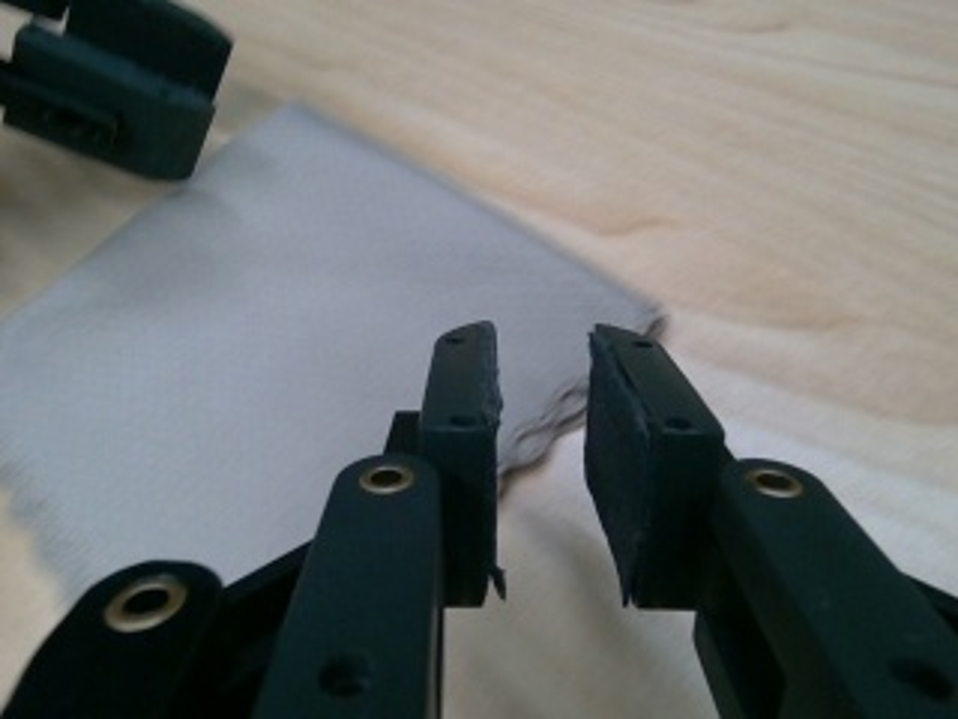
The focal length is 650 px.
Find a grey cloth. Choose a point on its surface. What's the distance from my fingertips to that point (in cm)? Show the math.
Where the fingertips would meet: pixel (540, 409), depth ≈ 11.2 cm
Grey cloth: pixel (172, 399), depth ≈ 15.4 cm
Forward = object depth - fingertip depth = 15.4 - 11.2 = 4.2 cm
Right of the fingertips ≈ -8.4 cm
Down from the fingertips ≈ 0.1 cm
Distance = √(forward² + right² + down²) = √(4.2² + (-8.4)² + 0.1²) = 9.4 cm
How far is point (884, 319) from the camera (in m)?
0.142
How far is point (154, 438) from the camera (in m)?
0.149
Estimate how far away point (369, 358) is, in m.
0.151
